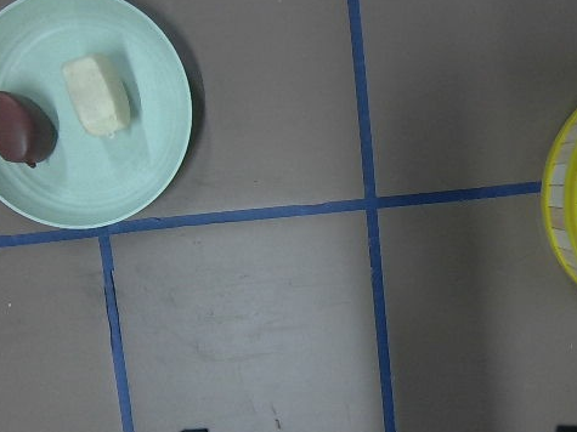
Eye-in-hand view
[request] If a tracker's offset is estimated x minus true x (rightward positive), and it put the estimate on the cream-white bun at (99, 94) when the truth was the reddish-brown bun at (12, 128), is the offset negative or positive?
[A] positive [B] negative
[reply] A
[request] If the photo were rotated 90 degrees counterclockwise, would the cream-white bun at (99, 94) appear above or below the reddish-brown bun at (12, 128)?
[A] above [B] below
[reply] A
